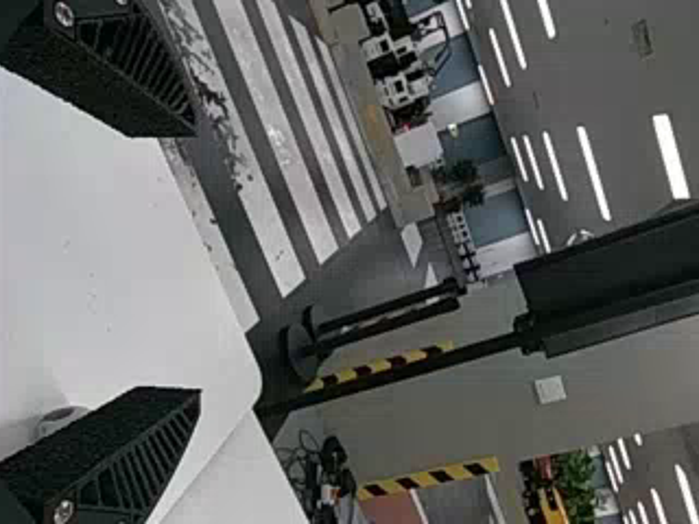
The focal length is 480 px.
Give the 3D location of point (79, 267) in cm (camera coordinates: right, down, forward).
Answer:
(-25.4, 0.5, 45.9)

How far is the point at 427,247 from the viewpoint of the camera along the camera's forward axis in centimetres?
916.9

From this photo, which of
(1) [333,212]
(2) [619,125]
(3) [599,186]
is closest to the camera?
(1) [333,212]

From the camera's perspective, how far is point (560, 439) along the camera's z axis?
2256 mm

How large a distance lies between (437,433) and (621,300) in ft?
4.445

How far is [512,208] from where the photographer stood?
14.964m

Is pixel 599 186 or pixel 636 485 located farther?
pixel 636 485

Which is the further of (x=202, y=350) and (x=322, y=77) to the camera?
(x=322, y=77)

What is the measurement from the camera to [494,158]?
48.719 feet

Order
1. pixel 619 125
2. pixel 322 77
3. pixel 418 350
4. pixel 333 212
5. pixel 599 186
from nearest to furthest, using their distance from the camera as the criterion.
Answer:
pixel 418 350, pixel 333 212, pixel 619 125, pixel 322 77, pixel 599 186

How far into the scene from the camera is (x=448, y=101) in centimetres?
1501.5

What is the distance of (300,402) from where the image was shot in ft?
5.436

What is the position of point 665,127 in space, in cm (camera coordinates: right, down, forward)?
(242.6, -103.4, 349.1)

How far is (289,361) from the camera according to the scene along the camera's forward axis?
240.3 centimetres

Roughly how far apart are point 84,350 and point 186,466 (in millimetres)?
164

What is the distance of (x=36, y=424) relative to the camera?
0.375 meters

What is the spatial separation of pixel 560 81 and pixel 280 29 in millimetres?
3832

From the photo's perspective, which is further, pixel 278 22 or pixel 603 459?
pixel 603 459

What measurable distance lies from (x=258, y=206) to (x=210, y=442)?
87.67 inches

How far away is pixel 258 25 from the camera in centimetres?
372.0

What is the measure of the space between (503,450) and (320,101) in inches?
145.58

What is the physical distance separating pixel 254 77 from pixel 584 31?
3.435 metres

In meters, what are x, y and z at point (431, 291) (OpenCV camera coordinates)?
(0.471, 0.169, 2.699)
